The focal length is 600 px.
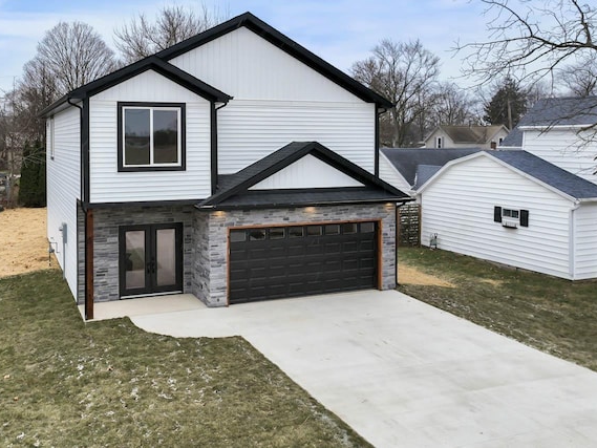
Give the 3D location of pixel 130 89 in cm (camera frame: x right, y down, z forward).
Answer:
(-358, -286, 1290)

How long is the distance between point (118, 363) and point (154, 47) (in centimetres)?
3934

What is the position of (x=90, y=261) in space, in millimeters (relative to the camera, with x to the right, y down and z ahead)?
(-4411, 802, 12856)

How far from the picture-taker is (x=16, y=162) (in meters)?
47.3

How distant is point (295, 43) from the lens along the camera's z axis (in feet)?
50.3

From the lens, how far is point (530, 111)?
21813 millimetres

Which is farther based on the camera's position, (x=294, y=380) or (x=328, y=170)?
(x=328, y=170)

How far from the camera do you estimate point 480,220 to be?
20.6 m

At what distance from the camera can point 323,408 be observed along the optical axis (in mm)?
8363

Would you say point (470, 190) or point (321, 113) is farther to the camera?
point (470, 190)

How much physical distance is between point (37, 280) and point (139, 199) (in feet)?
18.2

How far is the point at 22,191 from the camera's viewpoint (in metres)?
33.5

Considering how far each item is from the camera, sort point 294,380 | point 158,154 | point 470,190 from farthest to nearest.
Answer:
point 470,190, point 158,154, point 294,380

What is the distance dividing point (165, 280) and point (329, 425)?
26.8 feet

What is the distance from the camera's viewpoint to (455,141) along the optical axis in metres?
58.7

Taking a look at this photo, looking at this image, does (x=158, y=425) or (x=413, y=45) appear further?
(x=413, y=45)

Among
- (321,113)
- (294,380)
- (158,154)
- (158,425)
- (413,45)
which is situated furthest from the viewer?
(413,45)

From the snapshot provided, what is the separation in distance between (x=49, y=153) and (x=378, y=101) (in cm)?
1187

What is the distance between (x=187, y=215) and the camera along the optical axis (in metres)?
14.9

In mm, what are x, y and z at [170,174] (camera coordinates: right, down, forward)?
(-2834, -1092, 13382)

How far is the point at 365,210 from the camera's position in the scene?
1533cm

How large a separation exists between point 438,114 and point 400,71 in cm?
1464

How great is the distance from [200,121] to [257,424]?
7.72m
